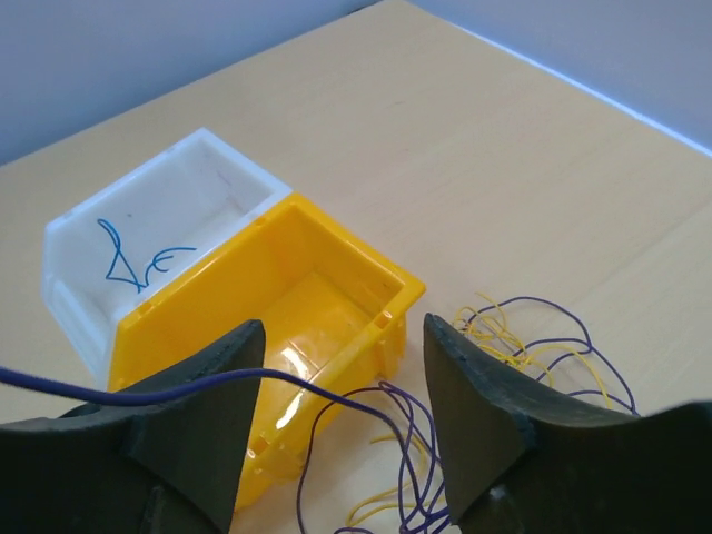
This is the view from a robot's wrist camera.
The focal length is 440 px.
Sorting the image centre and the white bin near (78, 292) by x descending, which comes first, the centre or the object?
The centre
A puck slides from the white bin near (78, 292) horizontally toward the left border of the image. Will it go over the image's central vertical line?
No
